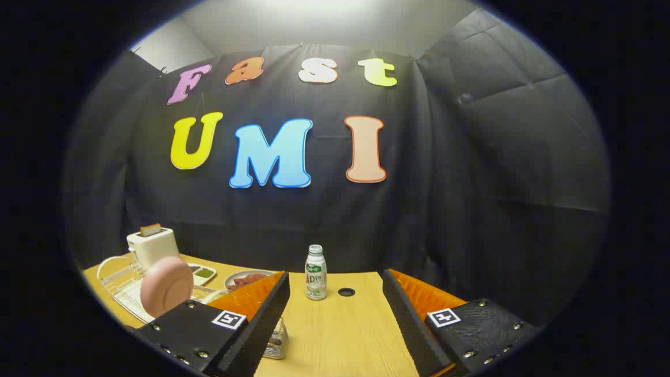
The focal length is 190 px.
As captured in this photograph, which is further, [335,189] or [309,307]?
[335,189]

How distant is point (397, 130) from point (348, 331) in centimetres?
76.7

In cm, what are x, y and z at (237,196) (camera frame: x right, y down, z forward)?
(-37.6, 3.1, 65.7)

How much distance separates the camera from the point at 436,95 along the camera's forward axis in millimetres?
643

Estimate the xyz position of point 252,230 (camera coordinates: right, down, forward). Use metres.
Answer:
(-0.310, 0.177, 0.645)

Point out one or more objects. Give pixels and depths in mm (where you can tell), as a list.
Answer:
- small wire basket (276, 338)
- drink bottle (315, 272): 422 mm
- white toaster (152, 245)
- pink plate (165, 286)
- white wire dish rack (115, 277)

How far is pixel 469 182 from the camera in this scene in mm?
509

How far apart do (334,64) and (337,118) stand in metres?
0.371

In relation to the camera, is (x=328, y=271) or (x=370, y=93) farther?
(x=370, y=93)

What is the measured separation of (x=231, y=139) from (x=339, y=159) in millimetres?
458

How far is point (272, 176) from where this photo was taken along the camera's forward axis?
2.161 feet

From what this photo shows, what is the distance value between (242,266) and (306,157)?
0.553 metres

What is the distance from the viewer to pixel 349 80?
706mm

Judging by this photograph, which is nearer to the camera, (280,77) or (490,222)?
(490,222)

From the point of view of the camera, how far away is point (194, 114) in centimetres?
66.4

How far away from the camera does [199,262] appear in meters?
0.584

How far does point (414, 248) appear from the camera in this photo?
0.675 m

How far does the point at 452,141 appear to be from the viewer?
1.926 feet
